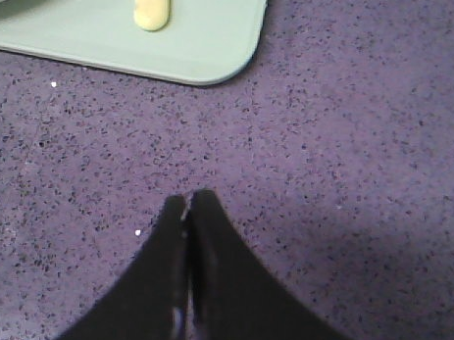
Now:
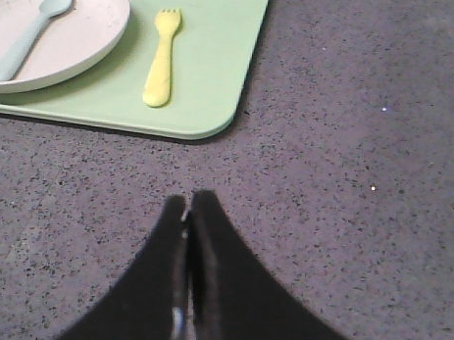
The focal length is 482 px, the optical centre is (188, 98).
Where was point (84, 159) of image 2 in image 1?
[67, 108]
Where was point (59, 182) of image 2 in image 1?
[39, 143]
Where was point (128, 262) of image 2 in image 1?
[132, 257]
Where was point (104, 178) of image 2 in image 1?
[95, 138]
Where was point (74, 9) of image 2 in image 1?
out of view
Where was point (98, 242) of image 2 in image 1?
[96, 228]
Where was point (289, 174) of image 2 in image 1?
[324, 133]
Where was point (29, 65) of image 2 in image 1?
out of view
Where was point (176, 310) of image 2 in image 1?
on the gripper
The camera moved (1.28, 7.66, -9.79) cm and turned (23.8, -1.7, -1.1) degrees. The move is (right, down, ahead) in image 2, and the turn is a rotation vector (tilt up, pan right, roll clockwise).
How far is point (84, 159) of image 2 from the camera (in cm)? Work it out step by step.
Match in image 1: (67, 108)
Lens distortion: small
Corrected for the turn = (67, 108) rotated by (-23.8, 1.7, 1.1) degrees = (69, 319)
Parallax in y = 319 - 159 = 160 px
Pixels from centre = 319 - 98 = 221 px
Depth = (focal length * move down - pixels from centre * move ahead) / parallax = (482 * 7.66 - 221 * (-9.79)) / 160 = (3692.12 - (-2163.59)) / 160 = 5855.71 / 160 = 36.6 cm
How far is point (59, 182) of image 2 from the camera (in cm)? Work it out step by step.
Match in image 1: (39, 143)
Lens distortion: small
Corrected for the turn = (39, 143) rotated by (-23.8, 1.7, 1.1) degrees = (32, 362)
Parallax in y = 362 - 182 = 180 px
Pixels from centre = 362 - 98 = 264 px
Depth = (focal length * move down - pixels from centre * move ahead) / parallax = (482 * 7.66 - 264 * (-9.79)) / 180 = (3692.12 - (-2584.56)) / 180 = 6276.68 / 180 = 34.9 cm
